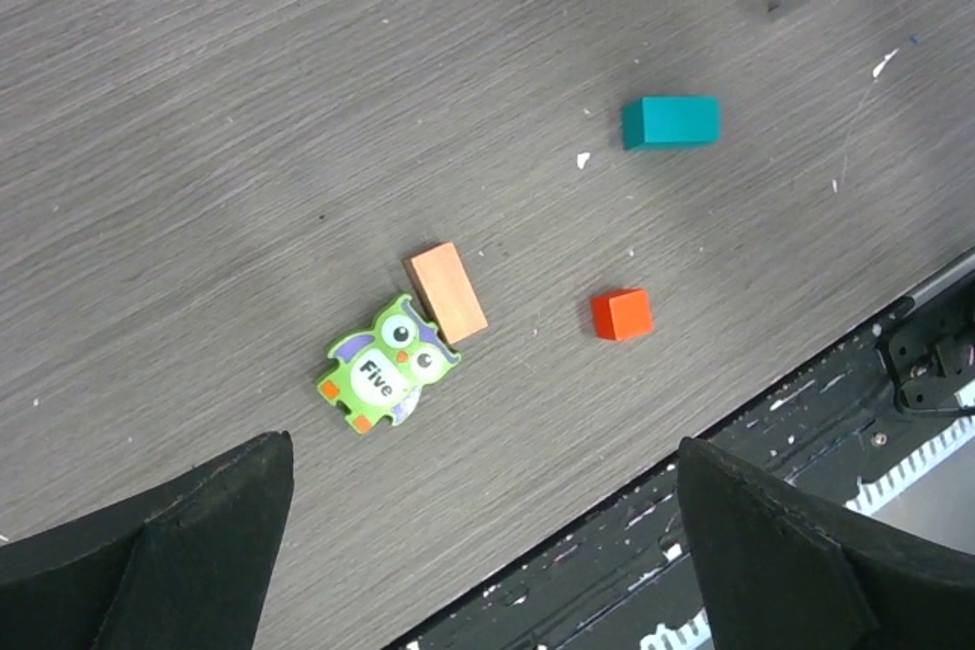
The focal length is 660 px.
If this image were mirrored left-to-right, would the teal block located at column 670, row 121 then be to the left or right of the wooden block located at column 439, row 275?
left

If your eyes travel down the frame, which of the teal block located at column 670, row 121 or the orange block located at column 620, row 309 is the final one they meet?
the orange block

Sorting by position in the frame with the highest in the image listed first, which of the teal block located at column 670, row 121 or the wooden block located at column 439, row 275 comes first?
the teal block

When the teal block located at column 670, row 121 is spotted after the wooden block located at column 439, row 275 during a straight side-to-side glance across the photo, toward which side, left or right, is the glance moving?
right

